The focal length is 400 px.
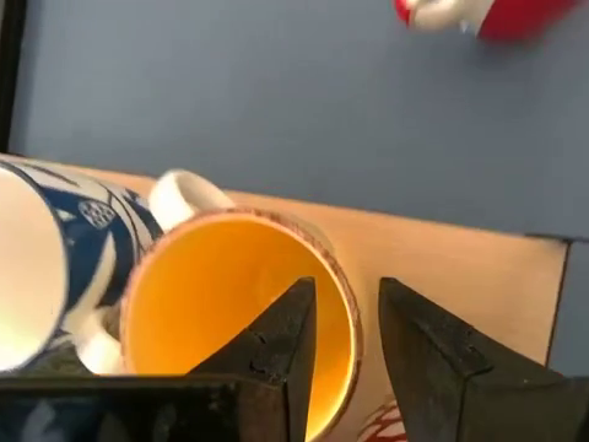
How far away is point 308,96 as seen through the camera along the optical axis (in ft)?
0.909

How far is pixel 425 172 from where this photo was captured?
0.259 meters

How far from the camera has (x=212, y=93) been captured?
29.5 centimetres

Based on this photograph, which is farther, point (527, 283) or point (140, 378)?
point (527, 283)

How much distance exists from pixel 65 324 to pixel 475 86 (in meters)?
0.259

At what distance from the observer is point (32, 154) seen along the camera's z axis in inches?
13.27

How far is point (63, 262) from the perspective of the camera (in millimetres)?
146

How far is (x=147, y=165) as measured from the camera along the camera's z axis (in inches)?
12.18

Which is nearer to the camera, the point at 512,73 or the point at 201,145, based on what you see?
the point at 512,73

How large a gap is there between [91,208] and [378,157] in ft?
0.578

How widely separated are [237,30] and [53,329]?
233 mm

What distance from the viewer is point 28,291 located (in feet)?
0.512

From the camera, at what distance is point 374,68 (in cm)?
26.6

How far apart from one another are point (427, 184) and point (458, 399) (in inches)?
8.45

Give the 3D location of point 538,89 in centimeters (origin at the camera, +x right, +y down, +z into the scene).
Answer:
(15.4, -8.3, 24.3)

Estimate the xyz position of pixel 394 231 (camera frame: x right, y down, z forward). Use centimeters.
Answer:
(5.6, 0.6, 22.2)
